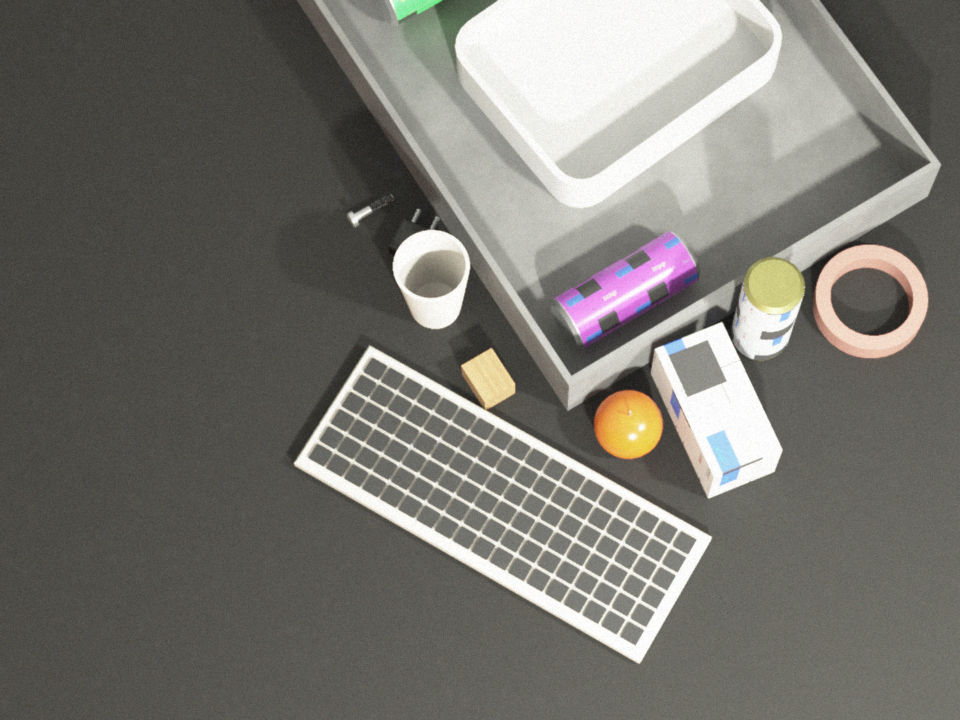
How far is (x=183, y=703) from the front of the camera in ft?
6.711

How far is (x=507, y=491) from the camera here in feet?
6.839

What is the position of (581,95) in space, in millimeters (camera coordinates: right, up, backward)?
(97, 252, -2219)

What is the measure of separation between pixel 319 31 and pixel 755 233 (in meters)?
0.462

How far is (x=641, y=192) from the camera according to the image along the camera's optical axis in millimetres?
2190

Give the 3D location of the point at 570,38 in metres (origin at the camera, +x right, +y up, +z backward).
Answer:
(0.087, 0.309, -2.239)

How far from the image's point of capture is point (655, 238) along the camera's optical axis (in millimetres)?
2175

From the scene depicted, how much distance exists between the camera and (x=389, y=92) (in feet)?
7.306

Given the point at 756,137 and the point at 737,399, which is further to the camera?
the point at 756,137

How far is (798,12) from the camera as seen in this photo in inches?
87.26

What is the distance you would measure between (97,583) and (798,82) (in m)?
0.809

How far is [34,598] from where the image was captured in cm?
207.8

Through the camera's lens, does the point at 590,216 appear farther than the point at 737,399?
Yes

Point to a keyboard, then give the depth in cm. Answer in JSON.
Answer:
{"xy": [504, 503], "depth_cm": 208.1}

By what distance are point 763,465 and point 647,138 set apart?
1.138ft

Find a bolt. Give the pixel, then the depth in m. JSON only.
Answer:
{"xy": [368, 210], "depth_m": 2.180}

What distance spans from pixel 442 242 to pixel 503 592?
31.8 cm

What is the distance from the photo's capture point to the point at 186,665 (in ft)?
6.746
